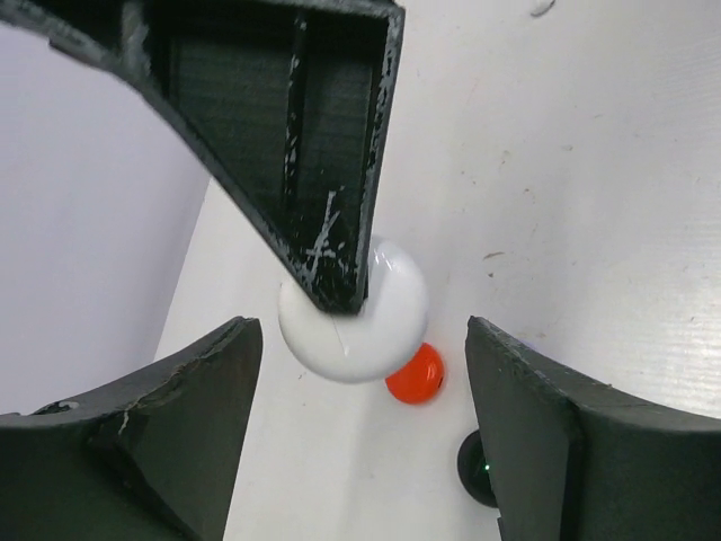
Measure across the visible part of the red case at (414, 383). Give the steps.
Actual span ≈ 4.6 cm
Edge pixels: (398, 399), (441, 358)
Apparent span = sqrt((441 - 398)^2 + (399 - 358)^2) = 59 px
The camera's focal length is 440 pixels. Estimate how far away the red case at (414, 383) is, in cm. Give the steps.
Distance = focal length * actual span / apparent span = 440 * 4.6 / 59 = 34.3 cm
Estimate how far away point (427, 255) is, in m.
0.384
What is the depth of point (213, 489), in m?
0.108
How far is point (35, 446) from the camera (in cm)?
5.1
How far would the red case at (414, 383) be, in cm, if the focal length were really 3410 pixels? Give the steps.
Distance = focal length * actual span / apparent span = 3410 * 4.6 / 59 = 265.9 cm
